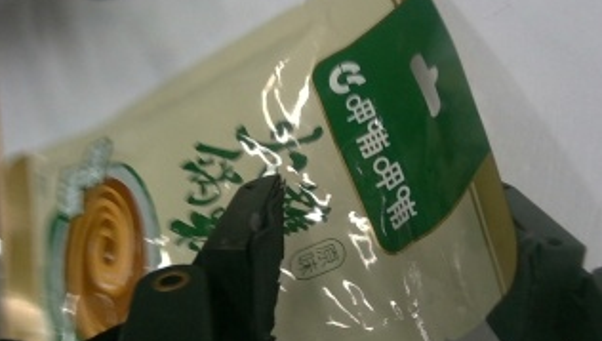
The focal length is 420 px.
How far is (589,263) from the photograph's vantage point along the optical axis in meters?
0.099

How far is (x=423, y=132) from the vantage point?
0.118 metres

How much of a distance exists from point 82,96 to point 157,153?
0.070 metres

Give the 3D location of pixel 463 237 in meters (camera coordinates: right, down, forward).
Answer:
(0.042, 0.017, 0.103)

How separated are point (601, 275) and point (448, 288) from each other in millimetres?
43

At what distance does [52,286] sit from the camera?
0.502 ft

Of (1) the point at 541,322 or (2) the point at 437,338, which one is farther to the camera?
(2) the point at 437,338

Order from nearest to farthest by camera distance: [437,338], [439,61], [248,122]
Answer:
[437,338], [439,61], [248,122]

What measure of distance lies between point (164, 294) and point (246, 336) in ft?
0.061

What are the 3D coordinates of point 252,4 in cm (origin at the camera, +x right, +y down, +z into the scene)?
(-1.9, -6.8, 17.4)

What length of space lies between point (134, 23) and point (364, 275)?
0.160 metres

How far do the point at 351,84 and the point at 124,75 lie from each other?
110mm

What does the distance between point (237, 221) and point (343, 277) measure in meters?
0.045

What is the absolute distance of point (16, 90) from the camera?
0.219 m

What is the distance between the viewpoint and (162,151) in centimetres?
15.2

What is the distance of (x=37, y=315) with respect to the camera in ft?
0.507

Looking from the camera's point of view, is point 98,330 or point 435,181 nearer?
point 435,181

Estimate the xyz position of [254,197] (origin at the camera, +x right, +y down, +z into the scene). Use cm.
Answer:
(-1.0, 0.6, 9.4)

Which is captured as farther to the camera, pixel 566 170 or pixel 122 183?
pixel 122 183

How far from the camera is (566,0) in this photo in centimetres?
12.2

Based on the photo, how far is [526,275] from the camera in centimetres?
6.9

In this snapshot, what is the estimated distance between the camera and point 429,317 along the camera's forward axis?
102mm

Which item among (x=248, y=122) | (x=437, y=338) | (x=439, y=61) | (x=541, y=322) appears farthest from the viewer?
(x=248, y=122)
